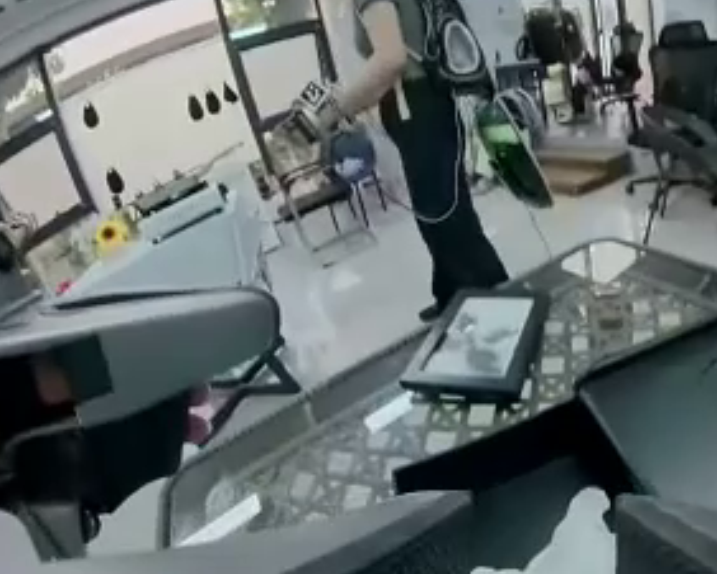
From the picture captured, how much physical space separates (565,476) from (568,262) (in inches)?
12.21

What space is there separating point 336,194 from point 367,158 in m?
0.698

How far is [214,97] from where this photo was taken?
3.795 metres

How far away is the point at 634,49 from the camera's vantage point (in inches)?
128.96

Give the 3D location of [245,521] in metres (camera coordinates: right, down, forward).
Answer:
(-0.111, 0.195, 0.326)

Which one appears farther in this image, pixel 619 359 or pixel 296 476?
pixel 296 476

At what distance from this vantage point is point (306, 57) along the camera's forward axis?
3.903 meters

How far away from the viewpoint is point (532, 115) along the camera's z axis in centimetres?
310.7

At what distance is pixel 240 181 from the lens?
11.653ft

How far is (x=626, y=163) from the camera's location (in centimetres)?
232.2

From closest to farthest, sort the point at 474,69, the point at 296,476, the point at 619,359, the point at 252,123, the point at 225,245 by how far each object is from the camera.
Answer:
the point at 619,359
the point at 296,476
the point at 474,69
the point at 225,245
the point at 252,123

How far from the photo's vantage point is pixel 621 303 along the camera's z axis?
0.338 meters

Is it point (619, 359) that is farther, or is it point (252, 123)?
point (252, 123)

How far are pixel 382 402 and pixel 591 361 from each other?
0.668 feet

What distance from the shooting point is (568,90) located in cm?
386.1

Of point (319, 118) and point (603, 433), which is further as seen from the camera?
point (319, 118)

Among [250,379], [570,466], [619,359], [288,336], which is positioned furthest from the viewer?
[288,336]

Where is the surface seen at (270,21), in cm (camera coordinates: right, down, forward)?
(-105.3, -254.8, 371.2)

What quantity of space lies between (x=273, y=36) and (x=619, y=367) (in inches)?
177.06

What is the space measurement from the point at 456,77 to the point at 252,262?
0.814 metres

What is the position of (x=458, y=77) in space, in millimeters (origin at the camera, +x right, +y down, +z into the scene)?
(230, -575, 978)

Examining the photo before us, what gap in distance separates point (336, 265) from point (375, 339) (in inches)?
42.95

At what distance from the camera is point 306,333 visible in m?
2.207
